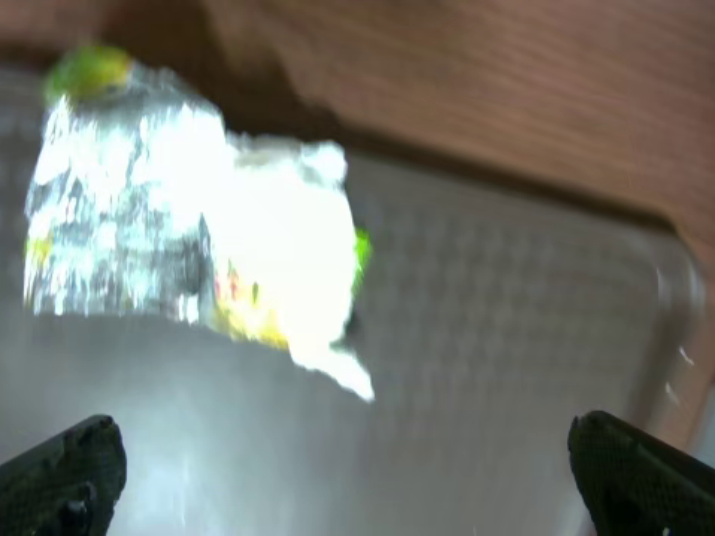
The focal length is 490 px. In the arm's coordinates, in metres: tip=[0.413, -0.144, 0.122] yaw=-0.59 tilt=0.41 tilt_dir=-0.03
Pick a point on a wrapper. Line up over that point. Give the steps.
Wrapper: pixel (193, 230)
Going straight down, the gripper lands at: (250, 295)
Error right in the image ≈ -0.020 m
Error up in the image ≈ 0.026 m
Image right, in the arm's axes = (cos(yaw), sin(yaw)) = (cos(-0.59), sin(-0.59)) = (0.831, -0.556)
Image up, in the arm's axes = (-sin(yaw), cos(yaw)) = (0.556, 0.831)
Move = error right × image right + error up × image up = -0.020 × (0.831, -0.556) + 0.026 × (0.556, 0.831) = (-0.002, 0.033) m
Goal = tip + move = (0.413, -0.144) + (-0.002, 0.033) = (0.411, -0.111) m
Length of the move = √((-0.002)² + 0.033²) = 0.033 m
Lined up before the move (within 0.02 m)? 0.033 ≥ 0.02, so no
